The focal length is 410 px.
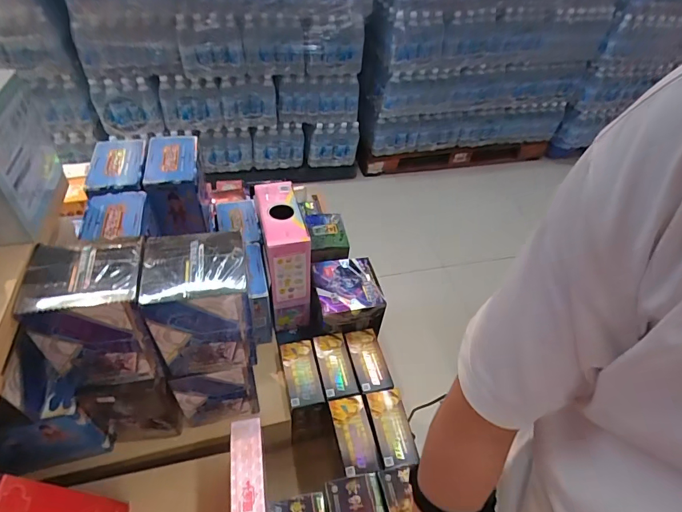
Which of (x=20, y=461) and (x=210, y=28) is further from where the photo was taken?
(x=210, y=28)

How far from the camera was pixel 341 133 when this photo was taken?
6.400ft

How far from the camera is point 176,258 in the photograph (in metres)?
0.46

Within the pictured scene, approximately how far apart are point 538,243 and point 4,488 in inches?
21.94

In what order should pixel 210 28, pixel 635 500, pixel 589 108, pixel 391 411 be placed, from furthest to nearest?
1. pixel 589 108
2. pixel 210 28
3. pixel 391 411
4. pixel 635 500

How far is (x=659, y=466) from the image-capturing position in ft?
0.80

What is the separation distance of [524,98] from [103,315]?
2.31 meters

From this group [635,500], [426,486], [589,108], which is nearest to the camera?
[635,500]

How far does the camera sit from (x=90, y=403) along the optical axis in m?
0.53

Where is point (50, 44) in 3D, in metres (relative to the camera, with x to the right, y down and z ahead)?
(-0.991, -0.719, 1.389)

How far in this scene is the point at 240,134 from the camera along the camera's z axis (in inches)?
71.67

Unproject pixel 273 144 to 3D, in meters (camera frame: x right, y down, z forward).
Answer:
(-0.316, -0.520, 1.900)

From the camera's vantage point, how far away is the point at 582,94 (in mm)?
2101

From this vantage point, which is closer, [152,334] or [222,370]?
[152,334]

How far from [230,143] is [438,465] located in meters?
1.71

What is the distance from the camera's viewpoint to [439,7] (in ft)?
5.52

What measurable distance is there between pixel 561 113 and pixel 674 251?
2.40 meters

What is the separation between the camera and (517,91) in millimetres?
2122

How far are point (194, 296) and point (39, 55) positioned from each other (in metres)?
1.49

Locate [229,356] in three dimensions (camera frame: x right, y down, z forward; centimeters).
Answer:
(-14.3, 12.9, 52.0)

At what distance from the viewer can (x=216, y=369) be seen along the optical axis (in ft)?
1.76

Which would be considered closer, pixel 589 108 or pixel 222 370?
pixel 222 370

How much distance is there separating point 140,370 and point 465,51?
1.89m
